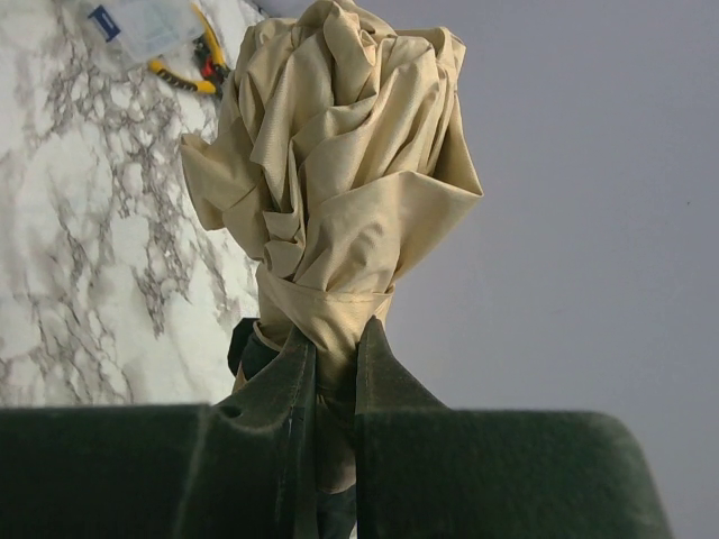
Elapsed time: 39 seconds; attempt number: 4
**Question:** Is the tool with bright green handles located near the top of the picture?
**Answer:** There is a tool near the top left, but its handles are yellow and black rather than green.

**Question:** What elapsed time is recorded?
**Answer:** 39 seconds

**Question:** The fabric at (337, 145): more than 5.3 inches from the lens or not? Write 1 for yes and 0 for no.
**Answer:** 0

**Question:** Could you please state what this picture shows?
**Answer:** The picture shows a gripper grasping a crumpled piece of beige fabric near a marble-patterned surface.

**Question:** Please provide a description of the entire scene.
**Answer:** A dark gripper holds a bunched piece of beige fabric in the centre of the view. Behind it lies a white surface with grey marble-like veining, beside a plain greyish area on the right. A clear plastic container and a tool with yellow and black handles rest near the top left.

